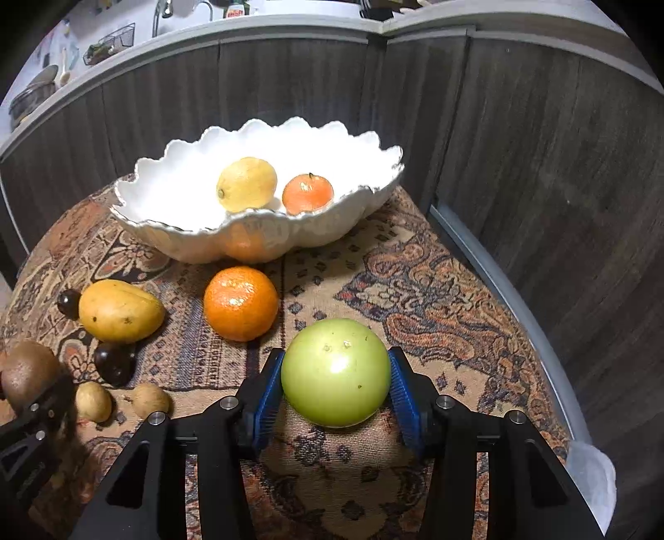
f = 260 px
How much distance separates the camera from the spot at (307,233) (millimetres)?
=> Maybe 154 millimetres.
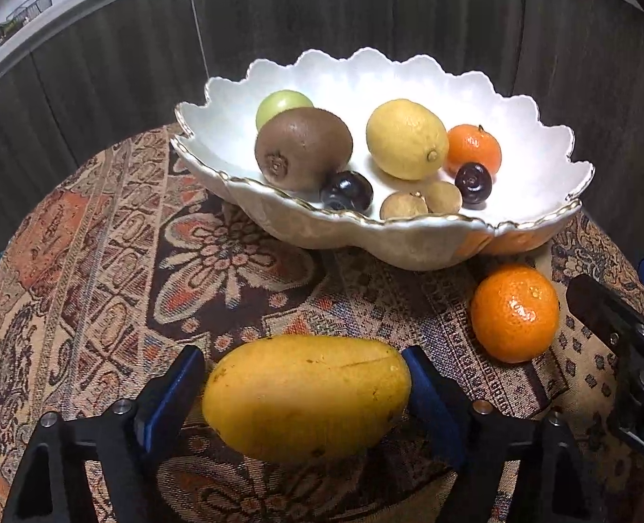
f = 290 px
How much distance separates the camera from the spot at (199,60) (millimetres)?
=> Maybe 464 millimetres.
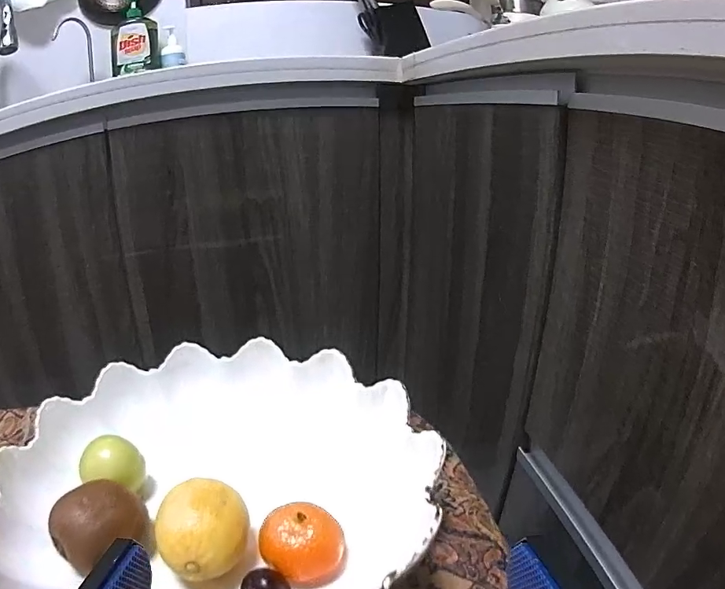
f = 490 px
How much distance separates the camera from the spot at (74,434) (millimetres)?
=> Maybe 298 millimetres.
